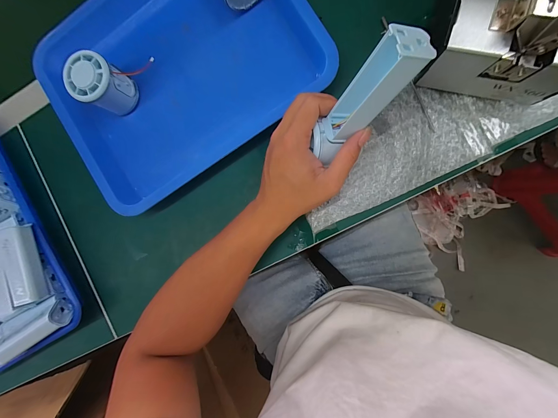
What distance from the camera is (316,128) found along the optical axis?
0.244 metres

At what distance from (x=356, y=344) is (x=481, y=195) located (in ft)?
2.960

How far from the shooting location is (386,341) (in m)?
0.290

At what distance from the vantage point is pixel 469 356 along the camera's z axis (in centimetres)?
23.5

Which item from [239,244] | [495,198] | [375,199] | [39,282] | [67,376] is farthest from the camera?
[495,198]

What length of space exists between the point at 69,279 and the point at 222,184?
25.6 cm

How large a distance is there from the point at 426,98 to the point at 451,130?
0.152ft

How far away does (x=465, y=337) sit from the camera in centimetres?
24.8

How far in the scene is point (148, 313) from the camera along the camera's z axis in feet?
0.949

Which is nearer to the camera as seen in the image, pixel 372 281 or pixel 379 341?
pixel 379 341

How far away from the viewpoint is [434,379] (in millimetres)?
237

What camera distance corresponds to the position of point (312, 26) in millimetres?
283

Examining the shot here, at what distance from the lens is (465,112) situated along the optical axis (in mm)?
288

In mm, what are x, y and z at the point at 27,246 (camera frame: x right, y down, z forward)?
(-325, 49, 329)

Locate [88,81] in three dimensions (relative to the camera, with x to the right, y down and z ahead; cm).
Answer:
(-21.8, -14.6, 29.1)

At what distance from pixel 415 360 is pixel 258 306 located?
10.76 inches

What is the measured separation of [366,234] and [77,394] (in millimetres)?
487

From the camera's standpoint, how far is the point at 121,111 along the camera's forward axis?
340 millimetres

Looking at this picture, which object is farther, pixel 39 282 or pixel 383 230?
pixel 383 230

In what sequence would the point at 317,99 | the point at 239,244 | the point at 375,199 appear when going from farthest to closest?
the point at 375,199
the point at 239,244
the point at 317,99

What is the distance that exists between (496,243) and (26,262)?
1.366 m

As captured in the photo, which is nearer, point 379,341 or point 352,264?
point 379,341

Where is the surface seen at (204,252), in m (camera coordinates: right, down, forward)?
(-0.084, 0.049, 0.288)
